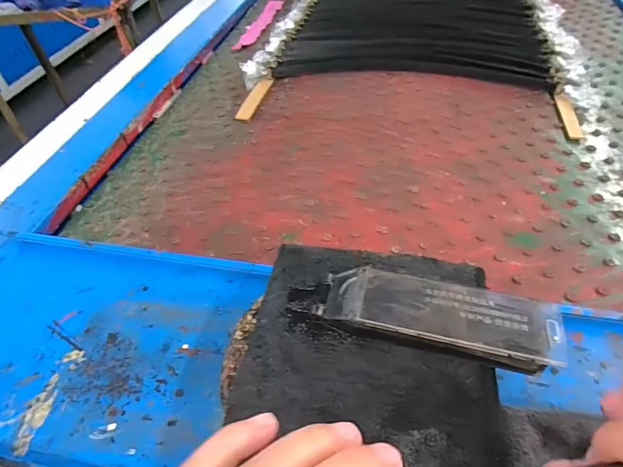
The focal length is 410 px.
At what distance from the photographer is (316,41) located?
0.772 metres

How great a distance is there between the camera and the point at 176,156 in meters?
0.562

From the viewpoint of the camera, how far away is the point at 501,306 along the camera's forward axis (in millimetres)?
257

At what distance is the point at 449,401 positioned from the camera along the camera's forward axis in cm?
23.5

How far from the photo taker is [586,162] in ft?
1.671

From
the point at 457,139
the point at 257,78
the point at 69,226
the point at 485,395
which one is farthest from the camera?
the point at 257,78

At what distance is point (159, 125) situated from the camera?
627 millimetres

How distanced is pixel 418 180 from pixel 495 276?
15.5 centimetres

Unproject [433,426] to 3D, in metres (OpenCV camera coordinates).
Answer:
(0.067, 0.106, 0.225)

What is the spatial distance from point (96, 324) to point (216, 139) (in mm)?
321

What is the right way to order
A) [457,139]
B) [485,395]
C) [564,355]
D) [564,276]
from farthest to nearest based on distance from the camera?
[457,139]
[564,276]
[564,355]
[485,395]

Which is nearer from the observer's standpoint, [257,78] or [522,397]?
[522,397]

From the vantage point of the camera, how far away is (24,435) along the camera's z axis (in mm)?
297

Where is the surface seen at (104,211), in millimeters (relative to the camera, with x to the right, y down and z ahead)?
(-248, -26, 490)

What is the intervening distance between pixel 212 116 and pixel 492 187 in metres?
0.422

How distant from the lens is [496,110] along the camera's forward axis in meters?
0.605

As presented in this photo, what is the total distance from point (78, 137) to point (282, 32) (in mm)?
432

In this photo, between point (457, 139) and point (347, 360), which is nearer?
point (347, 360)

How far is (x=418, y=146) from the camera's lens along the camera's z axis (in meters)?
0.548

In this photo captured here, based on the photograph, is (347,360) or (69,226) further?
(69,226)

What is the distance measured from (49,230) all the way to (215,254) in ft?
0.672

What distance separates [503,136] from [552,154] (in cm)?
6.5

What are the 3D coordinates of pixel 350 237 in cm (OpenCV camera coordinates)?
(4.2, 0.4, 44.0)
